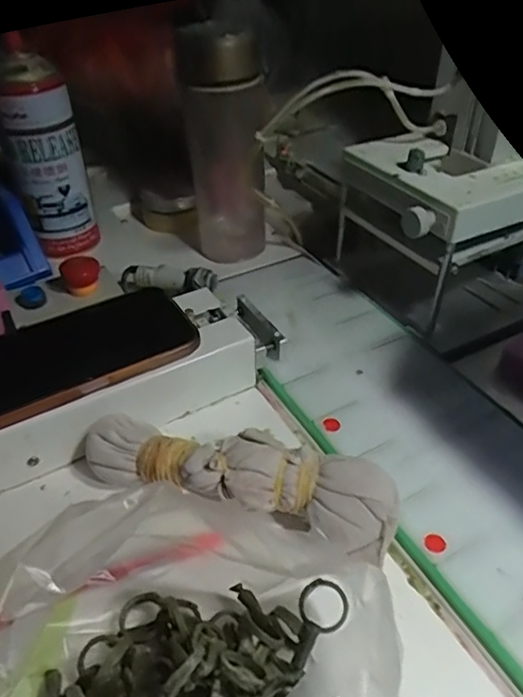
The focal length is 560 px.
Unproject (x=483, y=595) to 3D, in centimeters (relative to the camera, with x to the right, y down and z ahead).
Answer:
(10.9, 12.1, 27.4)

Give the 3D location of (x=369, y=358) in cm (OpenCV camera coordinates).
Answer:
(7.9, 0.7, 40.8)

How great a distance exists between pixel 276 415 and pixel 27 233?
25.1 cm

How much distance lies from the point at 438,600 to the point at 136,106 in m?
0.665

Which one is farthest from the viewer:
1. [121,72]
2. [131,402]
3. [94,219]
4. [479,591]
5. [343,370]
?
[121,72]

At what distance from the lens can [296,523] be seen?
0.950 feet

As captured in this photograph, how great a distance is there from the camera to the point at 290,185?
0.653m

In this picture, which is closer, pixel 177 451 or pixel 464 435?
pixel 177 451

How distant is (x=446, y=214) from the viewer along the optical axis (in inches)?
14.46

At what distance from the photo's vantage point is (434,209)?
1.215 feet

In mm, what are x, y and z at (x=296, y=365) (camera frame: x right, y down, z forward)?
(25, 12, 397)

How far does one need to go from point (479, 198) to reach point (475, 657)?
0.267 metres

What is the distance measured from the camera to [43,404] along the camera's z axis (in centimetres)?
31.4

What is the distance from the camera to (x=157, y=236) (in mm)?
582

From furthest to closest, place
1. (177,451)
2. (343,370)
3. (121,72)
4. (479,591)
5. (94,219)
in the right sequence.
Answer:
(121,72) > (94,219) > (343,370) > (177,451) > (479,591)

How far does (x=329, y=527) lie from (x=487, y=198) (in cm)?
23.5

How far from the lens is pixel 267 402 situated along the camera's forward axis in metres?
0.388

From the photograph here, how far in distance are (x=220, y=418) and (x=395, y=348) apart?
142mm

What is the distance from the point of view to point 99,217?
53.4cm

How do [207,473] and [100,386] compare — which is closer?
[207,473]

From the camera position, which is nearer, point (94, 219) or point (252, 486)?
point (252, 486)

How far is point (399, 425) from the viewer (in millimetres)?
360
